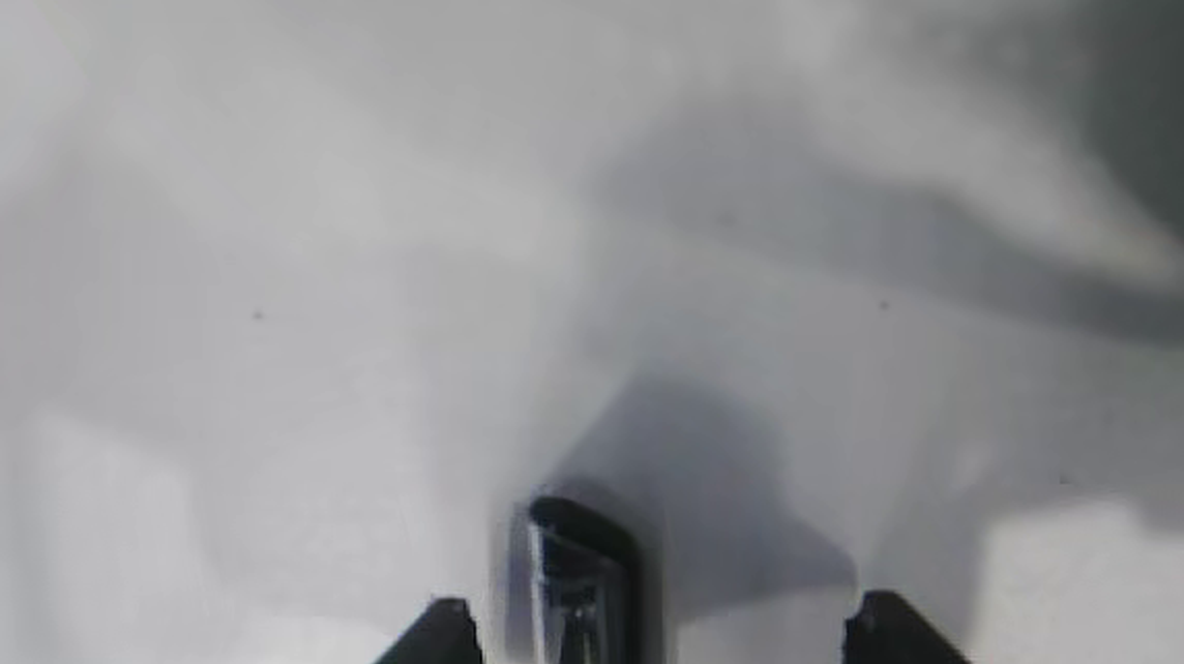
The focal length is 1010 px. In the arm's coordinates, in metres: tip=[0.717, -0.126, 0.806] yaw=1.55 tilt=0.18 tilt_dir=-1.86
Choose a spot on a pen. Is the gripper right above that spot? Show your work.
Pen: pixel (586, 559)
Going straight down, the gripper lands at: (658, 615)
Error right in the image: about -0.007 m
Error up in the image: about 0.009 m
Image right, in the arm's axes = (cos(yaw), sin(yaw)) = (cos(1.55), sin(1.55)) = (0.021, 1.000)
Image up, in the arm's axes = (-sin(yaw), cos(yaw)) = (-1.000, 0.021)
Move = error right * image right + error up * image up = -0.007 * (0.021, 1.000) + 0.009 * (-1.000, 0.021) = (-0.009, -0.007) m
New position = tip + move = (0.717, -0.126) + (-0.009, -0.007) = (0.708, -0.133) m
Length of the move = sqrt((-0.009)^2 + (-0.007)^2) = 0.011 m
Lined up (within 0.02 m)? 0.011 < 0.02, so yes
